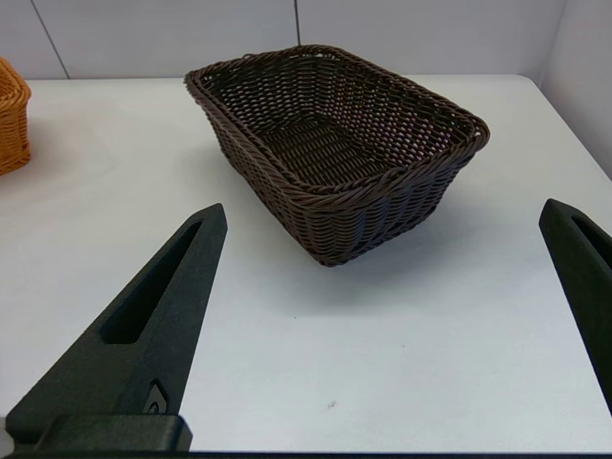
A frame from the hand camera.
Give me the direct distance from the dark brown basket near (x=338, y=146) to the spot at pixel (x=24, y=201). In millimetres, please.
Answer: 366 millimetres
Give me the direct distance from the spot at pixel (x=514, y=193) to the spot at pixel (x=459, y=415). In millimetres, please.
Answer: 267 millimetres
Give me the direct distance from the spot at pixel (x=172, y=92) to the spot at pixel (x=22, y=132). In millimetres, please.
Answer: 245 millimetres
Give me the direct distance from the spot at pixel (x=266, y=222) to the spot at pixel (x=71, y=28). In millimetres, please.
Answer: 565 millimetres
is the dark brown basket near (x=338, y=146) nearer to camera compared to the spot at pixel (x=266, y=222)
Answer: no
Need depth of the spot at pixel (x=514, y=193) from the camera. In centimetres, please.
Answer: 42.8 centimetres
